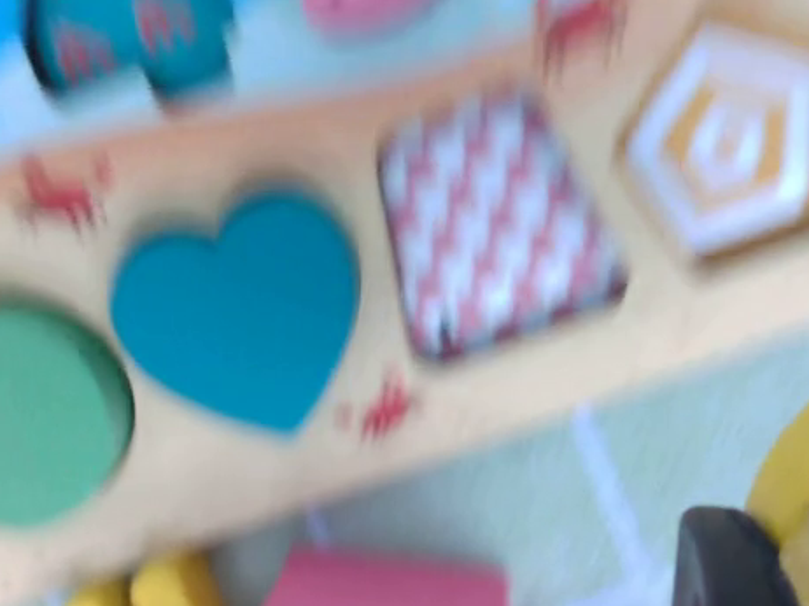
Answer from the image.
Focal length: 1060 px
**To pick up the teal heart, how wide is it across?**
34 millimetres.

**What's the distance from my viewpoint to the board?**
167 millimetres.

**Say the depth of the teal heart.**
156 millimetres.

